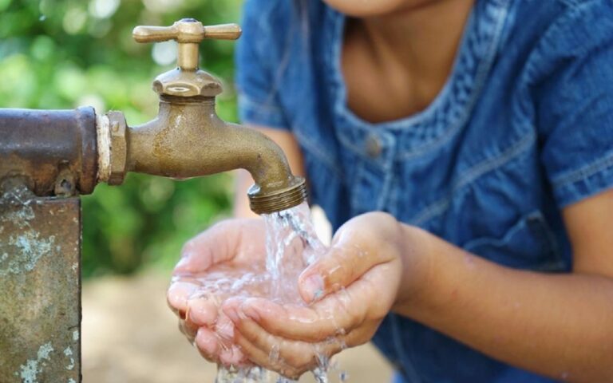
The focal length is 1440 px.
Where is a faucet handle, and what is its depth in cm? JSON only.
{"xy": [186, 37], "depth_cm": 73.5}
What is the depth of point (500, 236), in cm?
99.8
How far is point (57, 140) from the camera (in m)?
0.71
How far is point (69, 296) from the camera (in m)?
0.72
